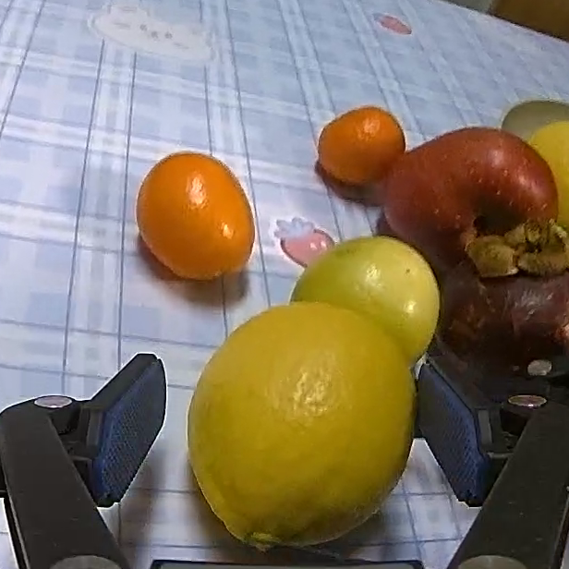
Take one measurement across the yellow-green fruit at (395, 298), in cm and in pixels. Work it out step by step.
Actual size ≈ 4.1 cm
Edge pixels: (318, 257), (438, 321)
Size in the image = sqrt((438 - 318)^2 + (321 - 257)^2) = 136 px
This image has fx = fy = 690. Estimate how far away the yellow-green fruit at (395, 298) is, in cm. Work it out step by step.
Depth = focal length * actual size / size in the image = 690 * 4.1 / 136 = 20.8 cm
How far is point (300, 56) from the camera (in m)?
0.379
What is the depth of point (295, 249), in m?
0.262
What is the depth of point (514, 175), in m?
0.248
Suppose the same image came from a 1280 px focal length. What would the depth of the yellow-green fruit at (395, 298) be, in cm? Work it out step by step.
Depth = focal length * actual size / size in the image = 1280 * 4.1 / 136 = 38.6 cm
